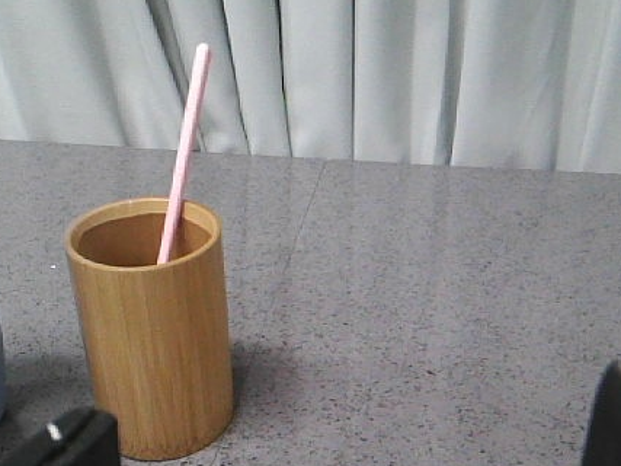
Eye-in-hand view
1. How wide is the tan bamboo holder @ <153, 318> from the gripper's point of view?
Somewhere near 7.6 cm.
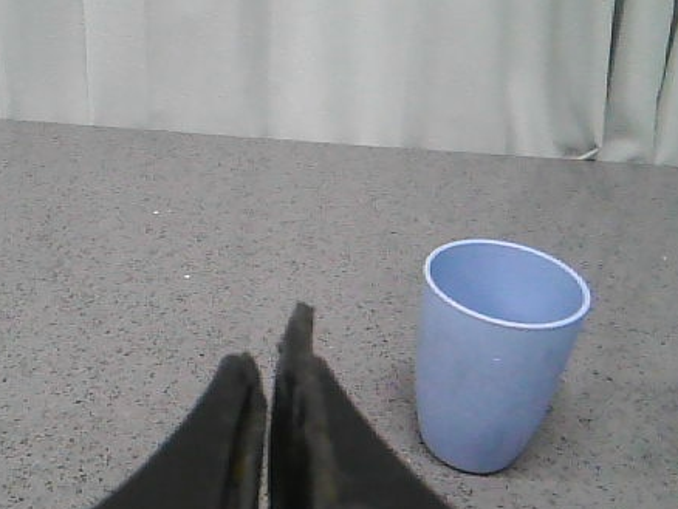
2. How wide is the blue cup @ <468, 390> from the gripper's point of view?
Somewhere near 6.9 cm.
